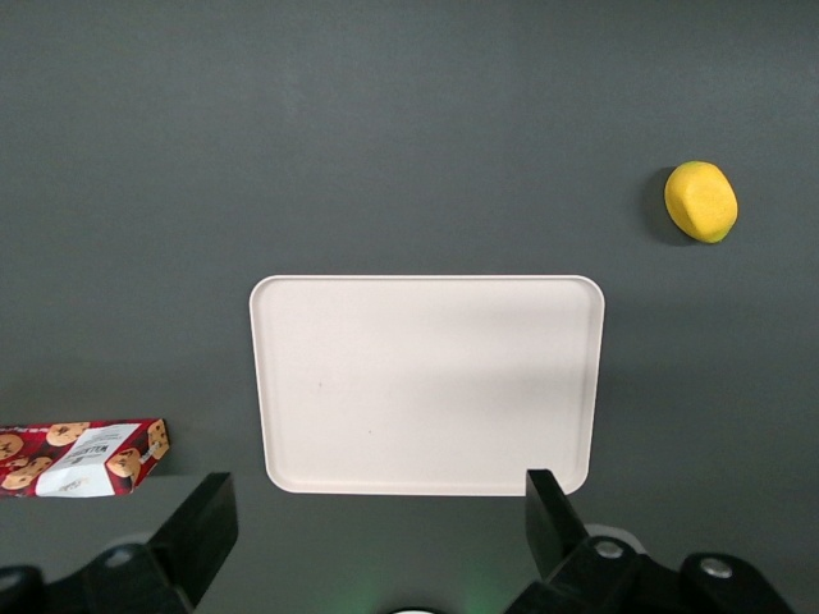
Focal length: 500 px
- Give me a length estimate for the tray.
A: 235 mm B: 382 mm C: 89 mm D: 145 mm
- B
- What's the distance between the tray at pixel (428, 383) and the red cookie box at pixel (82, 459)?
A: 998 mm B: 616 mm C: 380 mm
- C
